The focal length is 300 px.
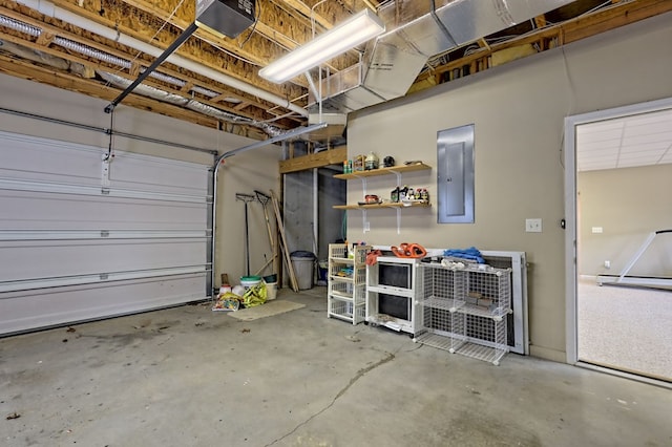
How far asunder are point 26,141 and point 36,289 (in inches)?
69.5

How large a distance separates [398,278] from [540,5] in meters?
2.84

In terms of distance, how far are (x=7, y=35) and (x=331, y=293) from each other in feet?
14.6

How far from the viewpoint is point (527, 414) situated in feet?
6.50

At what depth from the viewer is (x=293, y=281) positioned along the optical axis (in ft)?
19.6

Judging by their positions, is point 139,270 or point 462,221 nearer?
point 462,221

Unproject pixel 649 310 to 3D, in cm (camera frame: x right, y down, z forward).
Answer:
(454, 125, 440)

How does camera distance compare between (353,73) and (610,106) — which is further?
(353,73)

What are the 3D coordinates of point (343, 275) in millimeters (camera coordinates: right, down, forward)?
(107, 708, 4137)

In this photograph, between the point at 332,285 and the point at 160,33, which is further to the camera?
the point at 332,285

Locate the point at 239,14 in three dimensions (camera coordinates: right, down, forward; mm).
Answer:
(-638, -1392, 2018)

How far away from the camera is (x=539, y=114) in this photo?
9.87 feet

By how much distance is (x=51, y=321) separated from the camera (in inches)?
147

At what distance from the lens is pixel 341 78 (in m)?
3.74

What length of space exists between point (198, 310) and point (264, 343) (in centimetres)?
188

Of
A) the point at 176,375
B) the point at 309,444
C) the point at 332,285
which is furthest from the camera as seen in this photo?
the point at 332,285

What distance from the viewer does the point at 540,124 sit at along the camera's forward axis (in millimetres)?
3000

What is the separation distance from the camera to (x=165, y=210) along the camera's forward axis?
4727mm

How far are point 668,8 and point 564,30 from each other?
682mm

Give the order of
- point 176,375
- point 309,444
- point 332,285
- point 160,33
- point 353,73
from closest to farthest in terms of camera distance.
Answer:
point 309,444, point 176,375, point 160,33, point 353,73, point 332,285

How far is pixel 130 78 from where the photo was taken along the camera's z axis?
12.5 ft

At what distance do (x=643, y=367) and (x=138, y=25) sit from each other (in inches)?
216

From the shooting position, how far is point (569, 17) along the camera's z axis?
2805mm
